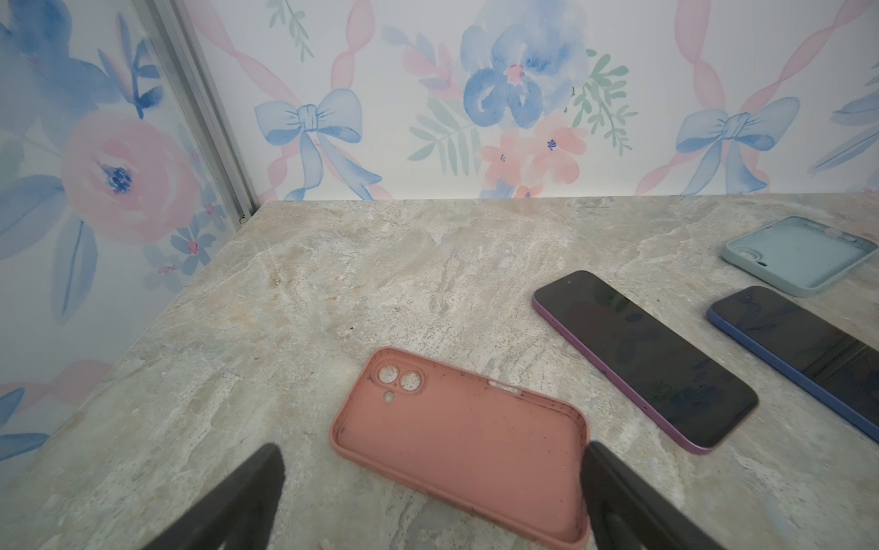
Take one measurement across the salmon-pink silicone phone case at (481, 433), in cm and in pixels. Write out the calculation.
Physical size: about 7.9 cm
Opposite edges: (451, 503), (503, 383)
Apparent size = sqrt((503 - 451)^2 + (503 - 383)^2) = 131 px
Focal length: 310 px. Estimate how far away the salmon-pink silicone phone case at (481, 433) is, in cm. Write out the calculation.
Depth = focal length * physical size / apparent size = 310 * 7.9 / 131 = 18.7 cm
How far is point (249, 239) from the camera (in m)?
0.375
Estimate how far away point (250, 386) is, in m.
0.225
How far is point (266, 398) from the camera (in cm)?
21.8
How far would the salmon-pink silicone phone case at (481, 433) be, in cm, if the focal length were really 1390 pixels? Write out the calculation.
Depth = focal length * physical size / apparent size = 1390 * 7.9 / 131 = 83.8 cm
